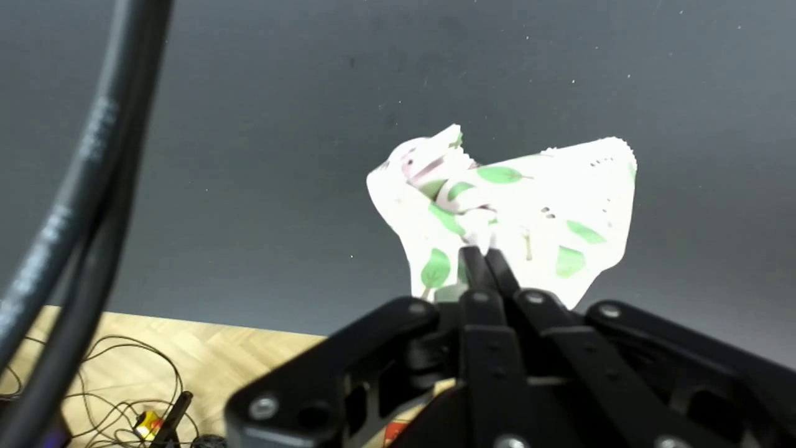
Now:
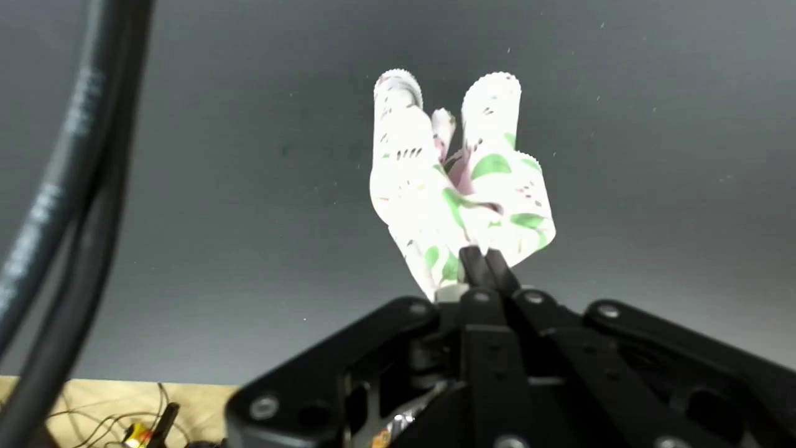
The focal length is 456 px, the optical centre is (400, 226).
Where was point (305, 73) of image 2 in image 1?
out of view
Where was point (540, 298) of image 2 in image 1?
on the gripper
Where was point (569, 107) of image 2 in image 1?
[650, 24]
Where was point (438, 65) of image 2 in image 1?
out of view
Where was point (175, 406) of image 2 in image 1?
[188, 395]
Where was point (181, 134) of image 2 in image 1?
[253, 39]
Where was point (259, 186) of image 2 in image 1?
[322, 102]
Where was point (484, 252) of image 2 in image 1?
on the gripper
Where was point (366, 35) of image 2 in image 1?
out of view
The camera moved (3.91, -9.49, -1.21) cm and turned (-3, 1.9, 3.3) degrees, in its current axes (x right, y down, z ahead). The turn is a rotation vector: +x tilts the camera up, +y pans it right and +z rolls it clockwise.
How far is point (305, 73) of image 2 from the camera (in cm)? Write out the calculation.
Match in image 1: out of view, so can't triangulate
Depth by eye ~ 36.7 cm
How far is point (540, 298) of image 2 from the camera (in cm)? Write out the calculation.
Match in image 1: it moves with the camera, so can't triangulate
Depth by eye ~ 12.8 cm
